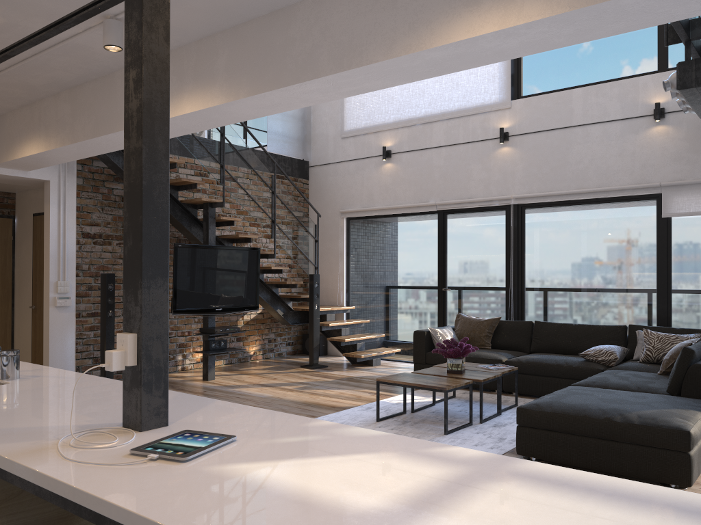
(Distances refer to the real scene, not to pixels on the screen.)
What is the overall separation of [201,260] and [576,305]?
4223 mm

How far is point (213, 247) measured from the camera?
262 inches

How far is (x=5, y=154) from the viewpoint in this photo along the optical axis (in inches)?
218

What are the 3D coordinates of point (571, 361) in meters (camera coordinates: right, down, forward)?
(2.09, 0.85, 5.76)

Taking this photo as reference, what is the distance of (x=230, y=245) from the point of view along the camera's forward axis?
24.3ft

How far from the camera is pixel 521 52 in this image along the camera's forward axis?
2.82 m

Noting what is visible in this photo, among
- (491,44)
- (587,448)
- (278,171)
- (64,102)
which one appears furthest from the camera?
(278,171)

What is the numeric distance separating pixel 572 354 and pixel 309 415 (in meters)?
2.92

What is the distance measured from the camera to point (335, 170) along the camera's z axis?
29.5ft

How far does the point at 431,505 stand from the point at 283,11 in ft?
9.55

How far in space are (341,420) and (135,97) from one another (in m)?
3.57

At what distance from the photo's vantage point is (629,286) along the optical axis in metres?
6.55

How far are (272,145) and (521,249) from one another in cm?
377

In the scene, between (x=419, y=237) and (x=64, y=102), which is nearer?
(x=64, y=102)

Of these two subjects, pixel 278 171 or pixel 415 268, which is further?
pixel 278 171

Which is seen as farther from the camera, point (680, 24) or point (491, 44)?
point (680, 24)

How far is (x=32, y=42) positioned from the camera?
243 centimetres

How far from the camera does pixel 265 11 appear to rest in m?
3.41

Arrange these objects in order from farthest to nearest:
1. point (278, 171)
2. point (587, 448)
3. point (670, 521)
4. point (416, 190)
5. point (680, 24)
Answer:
1. point (278, 171)
2. point (416, 190)
3. point (680, 24)
4. point (587, 448)
5. point (670, 521)

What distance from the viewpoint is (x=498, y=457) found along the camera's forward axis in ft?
5.16

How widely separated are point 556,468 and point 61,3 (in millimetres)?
3385

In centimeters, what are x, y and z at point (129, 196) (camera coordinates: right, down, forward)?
(-68, -23, 187)

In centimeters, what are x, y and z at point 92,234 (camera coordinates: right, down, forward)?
(-280, -40, 658)
